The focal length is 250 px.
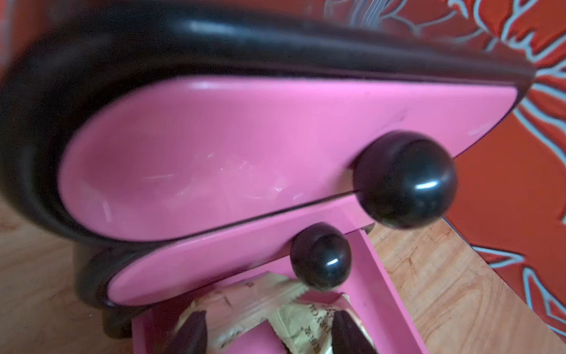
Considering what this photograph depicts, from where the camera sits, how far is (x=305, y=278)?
0.121 meters

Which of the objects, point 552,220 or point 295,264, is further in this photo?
point 552,220

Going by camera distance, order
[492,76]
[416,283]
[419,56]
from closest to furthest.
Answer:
[419,56] → [492,76] → [416,283]

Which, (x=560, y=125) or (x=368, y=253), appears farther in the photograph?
(x=560, y=125)

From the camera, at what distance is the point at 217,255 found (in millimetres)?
101

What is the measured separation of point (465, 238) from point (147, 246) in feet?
1.522

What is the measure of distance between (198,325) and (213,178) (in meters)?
0.053

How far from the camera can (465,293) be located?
0.279m

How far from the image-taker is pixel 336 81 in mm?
61

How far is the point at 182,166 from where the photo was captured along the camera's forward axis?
5.6cm

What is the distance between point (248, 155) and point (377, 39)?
0.136ft

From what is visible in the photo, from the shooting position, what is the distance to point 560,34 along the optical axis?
0.287 metres

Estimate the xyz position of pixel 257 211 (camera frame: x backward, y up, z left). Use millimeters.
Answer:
(-85, -11, 9)

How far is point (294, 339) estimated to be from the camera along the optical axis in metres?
0.147

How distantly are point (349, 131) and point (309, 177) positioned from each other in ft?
0.061

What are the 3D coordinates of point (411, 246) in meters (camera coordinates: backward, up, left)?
(-0.292, -0.072, -0.140)

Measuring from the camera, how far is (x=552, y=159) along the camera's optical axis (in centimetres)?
31.6

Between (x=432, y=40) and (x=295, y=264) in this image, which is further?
(x=295, y=264)

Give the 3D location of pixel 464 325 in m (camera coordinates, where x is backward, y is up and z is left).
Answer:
(-0.252, -0.131, -0.170)

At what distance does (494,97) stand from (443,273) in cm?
23.2

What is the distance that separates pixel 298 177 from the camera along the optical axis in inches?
3.18

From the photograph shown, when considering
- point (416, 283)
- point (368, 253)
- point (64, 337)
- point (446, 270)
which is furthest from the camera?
point (446, 270)

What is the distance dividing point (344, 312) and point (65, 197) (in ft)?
0.283
